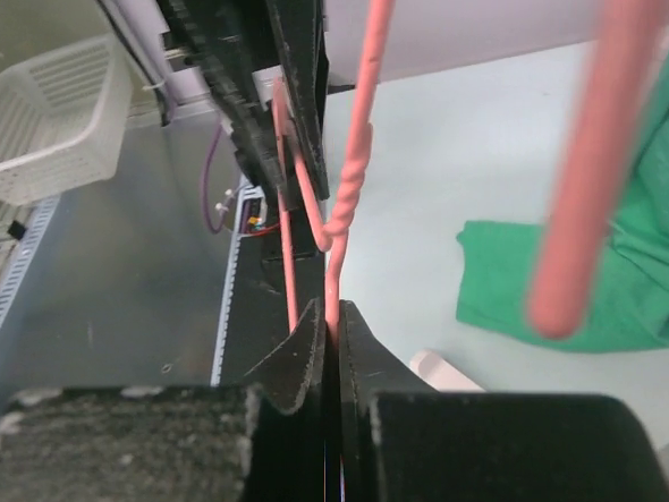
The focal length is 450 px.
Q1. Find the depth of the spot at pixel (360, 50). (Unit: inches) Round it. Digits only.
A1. 30

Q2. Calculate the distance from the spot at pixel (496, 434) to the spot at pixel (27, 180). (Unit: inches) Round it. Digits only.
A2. 32

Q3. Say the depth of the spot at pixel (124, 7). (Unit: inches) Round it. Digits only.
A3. 28

